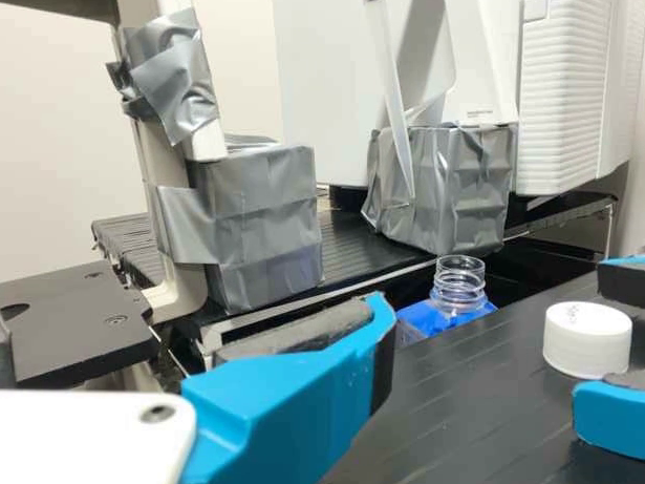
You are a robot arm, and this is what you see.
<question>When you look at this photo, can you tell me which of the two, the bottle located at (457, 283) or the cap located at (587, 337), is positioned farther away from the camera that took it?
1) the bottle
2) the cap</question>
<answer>1</answer>
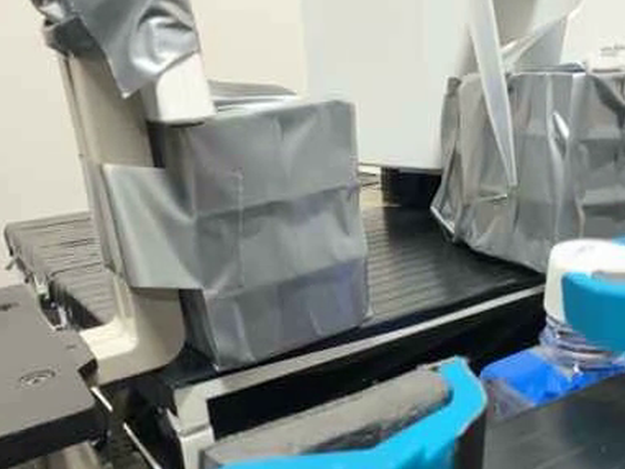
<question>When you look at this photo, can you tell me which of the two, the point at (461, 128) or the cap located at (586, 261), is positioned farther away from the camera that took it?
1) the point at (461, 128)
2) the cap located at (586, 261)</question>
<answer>1</answer>
